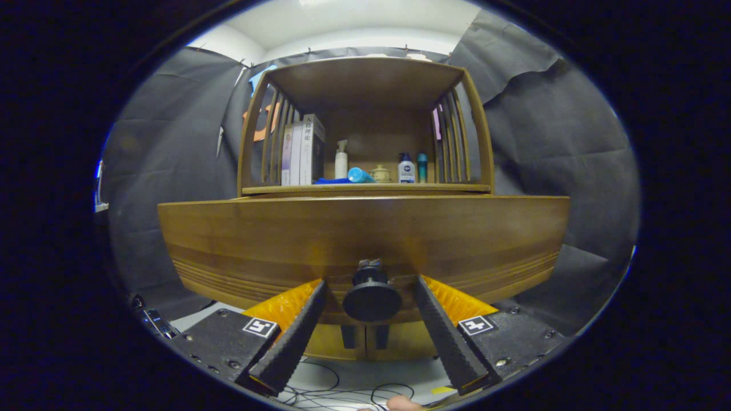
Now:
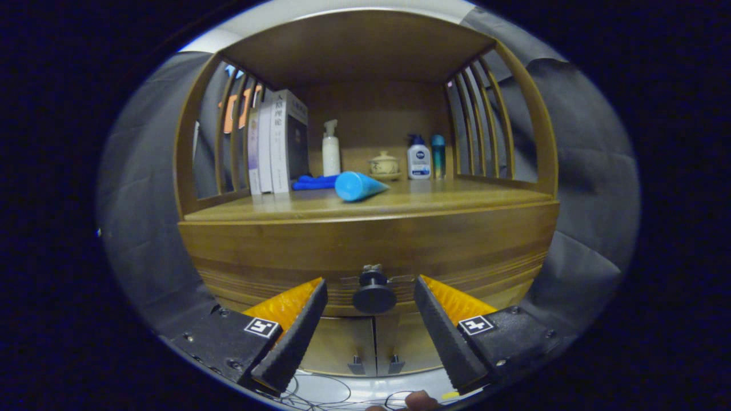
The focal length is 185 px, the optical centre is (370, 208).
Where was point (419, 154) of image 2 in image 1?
[406, 168]
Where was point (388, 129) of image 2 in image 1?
[385, 145]
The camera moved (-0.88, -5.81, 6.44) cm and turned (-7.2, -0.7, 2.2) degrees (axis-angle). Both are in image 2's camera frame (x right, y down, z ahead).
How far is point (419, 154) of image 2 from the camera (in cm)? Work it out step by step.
Match in image 1: (406, 168)
Lens distortion: too large to triangulate
Depth by eye ≈ 53.4 cm
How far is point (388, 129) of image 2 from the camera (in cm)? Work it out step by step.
Match in image 1: (385, 145)
Lens distortion: too large to triangulate
Depth by eye ≈ 54.8 cm
